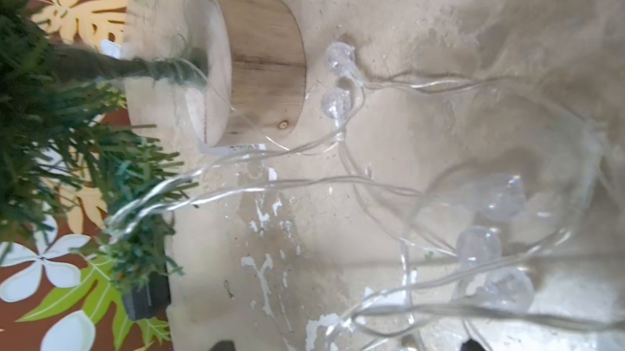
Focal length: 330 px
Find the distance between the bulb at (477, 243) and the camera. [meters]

0.141 m

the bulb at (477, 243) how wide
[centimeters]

1.9 cm

